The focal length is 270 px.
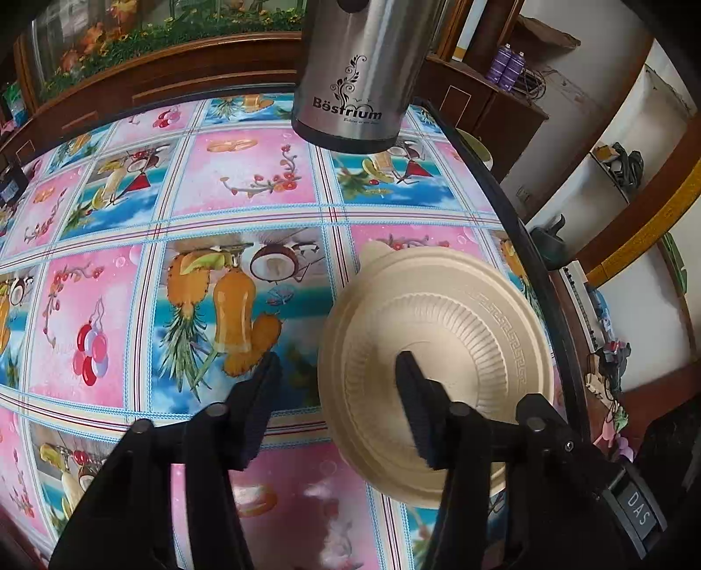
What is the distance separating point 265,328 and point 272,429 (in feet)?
0.20

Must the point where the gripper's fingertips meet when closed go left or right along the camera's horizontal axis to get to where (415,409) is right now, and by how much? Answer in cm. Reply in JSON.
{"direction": "right", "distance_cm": 3.0}

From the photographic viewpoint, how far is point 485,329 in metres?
0.17

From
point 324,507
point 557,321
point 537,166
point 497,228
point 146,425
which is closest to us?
point 146,425

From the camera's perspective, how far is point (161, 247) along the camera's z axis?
0.17 meters

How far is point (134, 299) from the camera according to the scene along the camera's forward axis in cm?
15.1

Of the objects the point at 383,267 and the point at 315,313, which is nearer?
the point at 383,267

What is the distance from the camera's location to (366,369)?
0.16 m

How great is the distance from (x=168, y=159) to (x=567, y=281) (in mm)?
1370

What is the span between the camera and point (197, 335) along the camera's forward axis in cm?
15.1

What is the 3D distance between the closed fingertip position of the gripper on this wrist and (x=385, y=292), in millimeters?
46

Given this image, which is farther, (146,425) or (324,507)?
(324,507)

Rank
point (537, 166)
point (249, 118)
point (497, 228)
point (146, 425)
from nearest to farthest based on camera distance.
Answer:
1. point (146, 425)
2. point (497, 228)
3. point (249, 118)
4. point (537, 166)

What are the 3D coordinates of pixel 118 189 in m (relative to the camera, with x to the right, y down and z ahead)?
(-0.219, -0.099, 0.192)

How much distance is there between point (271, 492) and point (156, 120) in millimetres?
416

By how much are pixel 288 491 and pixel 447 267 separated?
16.1 centimetres

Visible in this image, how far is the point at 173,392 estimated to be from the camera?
5.18 inches

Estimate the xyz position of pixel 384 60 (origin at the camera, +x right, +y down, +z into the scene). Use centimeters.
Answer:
(4.0, -19.2, 16.7)

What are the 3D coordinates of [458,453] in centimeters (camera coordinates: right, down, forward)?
(3.3, 4.5, 5.8)

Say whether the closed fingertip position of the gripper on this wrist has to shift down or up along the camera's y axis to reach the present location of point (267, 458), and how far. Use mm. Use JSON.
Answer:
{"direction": "down", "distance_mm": 61}

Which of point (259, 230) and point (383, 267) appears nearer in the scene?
point (383, 267)

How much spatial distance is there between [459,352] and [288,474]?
0.14 m

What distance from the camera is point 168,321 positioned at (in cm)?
15.0

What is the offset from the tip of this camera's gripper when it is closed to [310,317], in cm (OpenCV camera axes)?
(-1.6, -1.6, 3.9)

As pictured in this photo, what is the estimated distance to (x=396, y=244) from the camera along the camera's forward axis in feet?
0.68

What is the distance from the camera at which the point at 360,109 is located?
0.21 m

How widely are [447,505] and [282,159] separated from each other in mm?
267
